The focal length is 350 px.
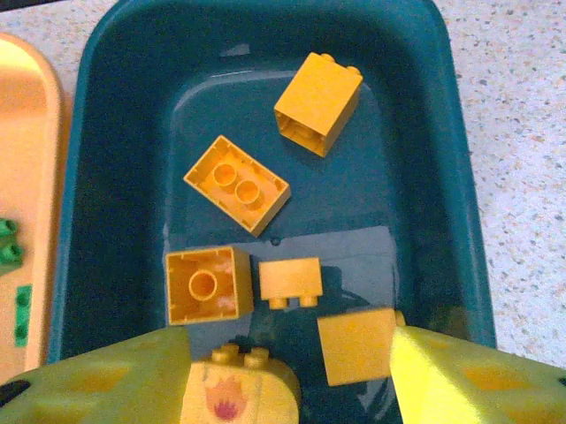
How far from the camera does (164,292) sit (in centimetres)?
19.3

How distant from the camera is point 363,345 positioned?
166mm

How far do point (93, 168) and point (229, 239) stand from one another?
78 mm

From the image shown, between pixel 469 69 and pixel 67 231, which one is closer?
pixel 67 231

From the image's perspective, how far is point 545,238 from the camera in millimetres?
187

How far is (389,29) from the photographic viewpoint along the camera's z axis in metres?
0.162

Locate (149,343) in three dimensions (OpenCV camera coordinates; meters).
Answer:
(-0.031, 0.030, 0.079)

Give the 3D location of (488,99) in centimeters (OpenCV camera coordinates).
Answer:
(12.2, -7.0, 20.5)

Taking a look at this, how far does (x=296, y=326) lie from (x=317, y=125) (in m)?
0.106

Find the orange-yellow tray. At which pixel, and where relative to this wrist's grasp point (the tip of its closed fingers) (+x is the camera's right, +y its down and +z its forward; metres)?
(26,177), offset (-0.164, -0.059, 0.124)

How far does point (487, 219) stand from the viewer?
0.192 metres

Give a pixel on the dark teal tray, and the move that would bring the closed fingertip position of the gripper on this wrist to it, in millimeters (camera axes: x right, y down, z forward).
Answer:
(265,26), offset (-11, -135, 90)

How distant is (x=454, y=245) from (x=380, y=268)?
0.058m

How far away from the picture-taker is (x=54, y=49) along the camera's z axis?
0.239 metres

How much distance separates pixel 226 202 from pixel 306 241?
49 millimetres

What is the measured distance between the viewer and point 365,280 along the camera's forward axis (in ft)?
0.615

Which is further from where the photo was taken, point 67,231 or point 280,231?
point 280,231

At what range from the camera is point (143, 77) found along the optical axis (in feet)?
0.613

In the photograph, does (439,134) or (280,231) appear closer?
(439,134)

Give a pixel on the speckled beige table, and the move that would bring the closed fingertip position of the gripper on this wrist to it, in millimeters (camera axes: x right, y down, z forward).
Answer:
(531, 132), offset (142, -83, 106)
